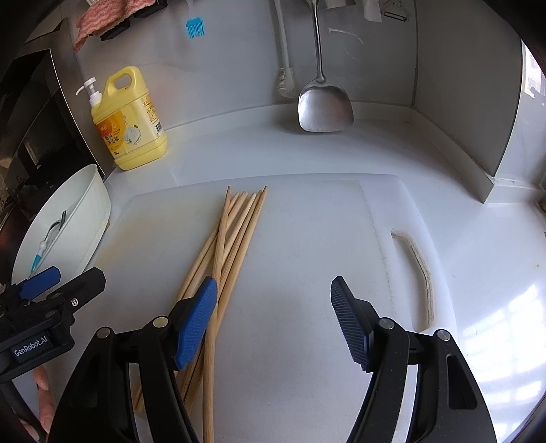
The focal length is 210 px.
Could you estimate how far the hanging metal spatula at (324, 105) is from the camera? 28.9 cm
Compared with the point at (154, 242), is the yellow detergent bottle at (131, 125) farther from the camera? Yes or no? yes
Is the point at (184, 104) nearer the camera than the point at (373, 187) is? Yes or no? no
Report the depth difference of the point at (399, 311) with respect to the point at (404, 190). -7.6 cm
